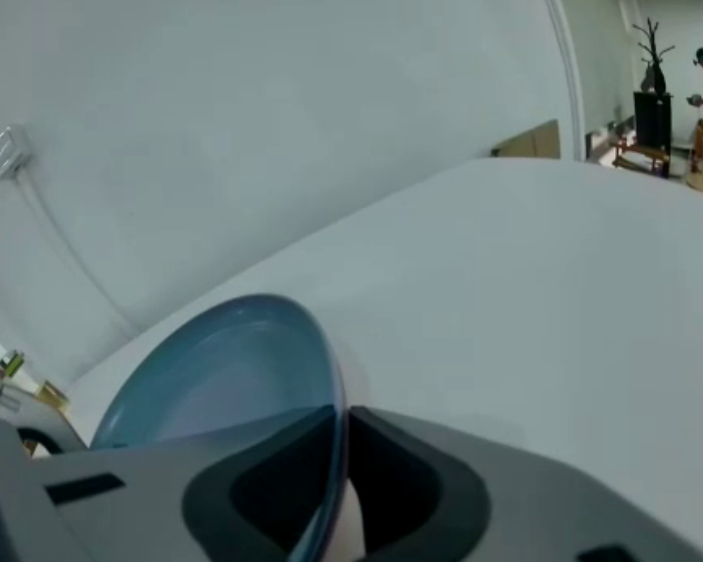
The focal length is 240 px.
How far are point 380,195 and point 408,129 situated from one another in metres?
0.19

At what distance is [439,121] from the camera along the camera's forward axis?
57.7 centimetres

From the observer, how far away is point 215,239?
46.7 centimetres

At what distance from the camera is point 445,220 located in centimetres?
31.2

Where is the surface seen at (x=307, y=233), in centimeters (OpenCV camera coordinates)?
(-10.0, -11.0, 54.8)

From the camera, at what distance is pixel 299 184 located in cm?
50.0

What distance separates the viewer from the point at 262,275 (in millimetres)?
393

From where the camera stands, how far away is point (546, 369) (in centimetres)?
12.1

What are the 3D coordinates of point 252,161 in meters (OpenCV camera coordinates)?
(-0.197, -0.240, 0.443)

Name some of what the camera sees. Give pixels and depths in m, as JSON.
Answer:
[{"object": "plate", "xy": [207, 374], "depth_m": 0.199}]

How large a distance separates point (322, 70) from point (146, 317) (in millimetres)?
660

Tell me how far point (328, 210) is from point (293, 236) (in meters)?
0.10

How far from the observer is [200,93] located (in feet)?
1.15

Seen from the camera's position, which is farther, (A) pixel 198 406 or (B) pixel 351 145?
(B) pixel 351 145

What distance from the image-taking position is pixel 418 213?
1.178ft

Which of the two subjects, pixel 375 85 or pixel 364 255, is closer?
pixel 364 255

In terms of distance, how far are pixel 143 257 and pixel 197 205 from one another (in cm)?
15.9

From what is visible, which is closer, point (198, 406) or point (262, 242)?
point (198, 406)
